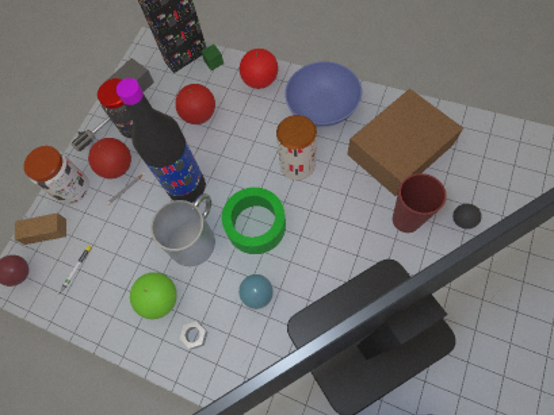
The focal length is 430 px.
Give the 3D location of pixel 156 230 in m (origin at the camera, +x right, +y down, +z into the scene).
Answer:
(-0.201, 0.038, 0.707)

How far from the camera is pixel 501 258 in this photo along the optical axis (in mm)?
739

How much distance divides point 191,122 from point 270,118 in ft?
0.514

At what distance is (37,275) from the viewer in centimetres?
77.4

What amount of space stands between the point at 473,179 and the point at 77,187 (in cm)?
72.1

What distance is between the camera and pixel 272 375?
25.3cm

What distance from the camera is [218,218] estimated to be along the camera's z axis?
795 millimetres

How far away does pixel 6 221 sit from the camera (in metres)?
1.590

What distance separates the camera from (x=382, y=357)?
68.1 centimetres

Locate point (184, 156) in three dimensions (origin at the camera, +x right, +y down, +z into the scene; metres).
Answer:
(-0.149, -0.083, 0.687)

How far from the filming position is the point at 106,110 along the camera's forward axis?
784 mm

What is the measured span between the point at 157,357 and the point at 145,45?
67.9cm

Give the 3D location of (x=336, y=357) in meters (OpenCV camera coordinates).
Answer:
(0.091, 0.233, 0.684)

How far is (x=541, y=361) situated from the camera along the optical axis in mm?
678

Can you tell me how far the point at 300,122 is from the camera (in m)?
0.719

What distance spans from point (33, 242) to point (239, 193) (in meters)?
0.409
